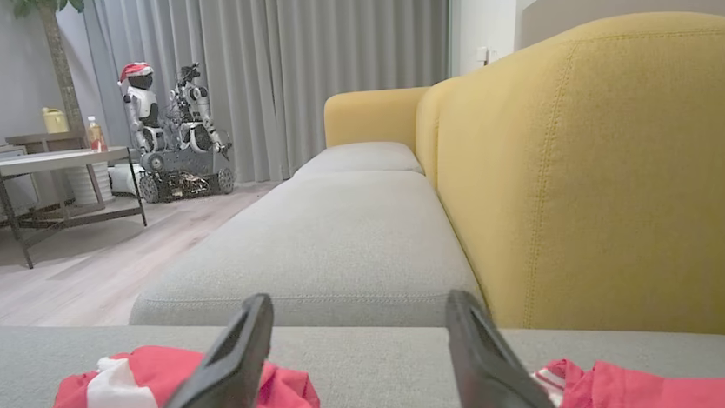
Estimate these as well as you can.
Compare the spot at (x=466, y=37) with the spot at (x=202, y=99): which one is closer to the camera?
the spot at (x=466, y=37)
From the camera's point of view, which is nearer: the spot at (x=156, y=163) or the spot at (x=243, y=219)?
the spot at (x=243, y=219)
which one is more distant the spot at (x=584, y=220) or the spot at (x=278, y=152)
the spot at (x=278, y=152)
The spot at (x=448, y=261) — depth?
0.71 m
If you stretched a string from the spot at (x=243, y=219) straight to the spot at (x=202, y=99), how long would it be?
2.76 m
